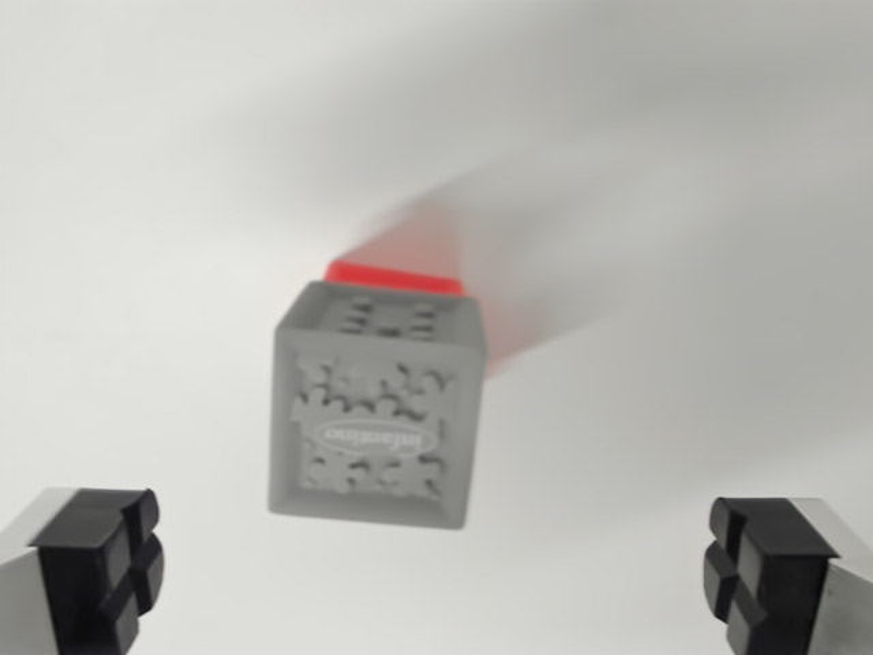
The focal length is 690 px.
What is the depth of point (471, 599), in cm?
33.1
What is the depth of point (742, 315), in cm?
28.9
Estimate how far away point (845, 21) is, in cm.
25.5
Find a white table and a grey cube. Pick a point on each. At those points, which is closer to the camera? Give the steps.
White table: pixel (150, 178), depth ≈ 27.1 cm
Grey cube: pixel (375, 410), depth ≈ 18.5 cm
Depths: 18.5 < 27.1
Answer: grey cube
